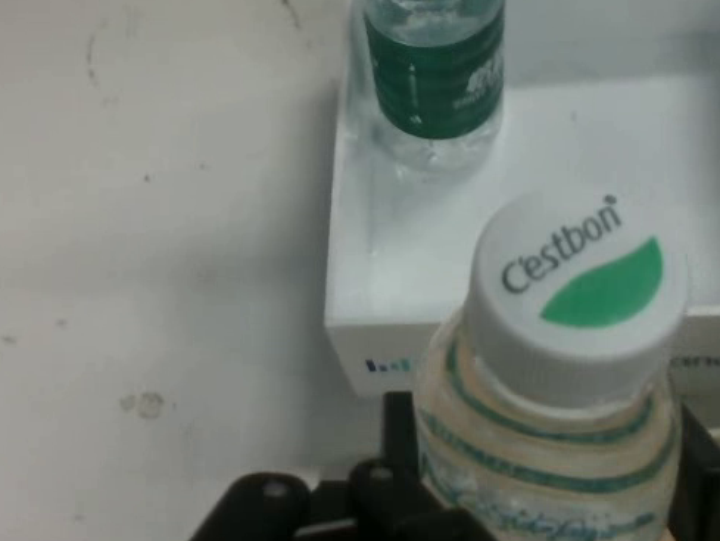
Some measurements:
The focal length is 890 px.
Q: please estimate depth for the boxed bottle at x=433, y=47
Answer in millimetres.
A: 362 mm
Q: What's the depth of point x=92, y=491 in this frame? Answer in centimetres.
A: 39.9 cm
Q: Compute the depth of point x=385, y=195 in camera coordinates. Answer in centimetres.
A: 44.7 cm
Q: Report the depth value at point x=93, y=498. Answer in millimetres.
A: 397 mm
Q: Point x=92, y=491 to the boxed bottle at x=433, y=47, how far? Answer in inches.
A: 9.5 in
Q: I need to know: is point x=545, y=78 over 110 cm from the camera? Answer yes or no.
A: no
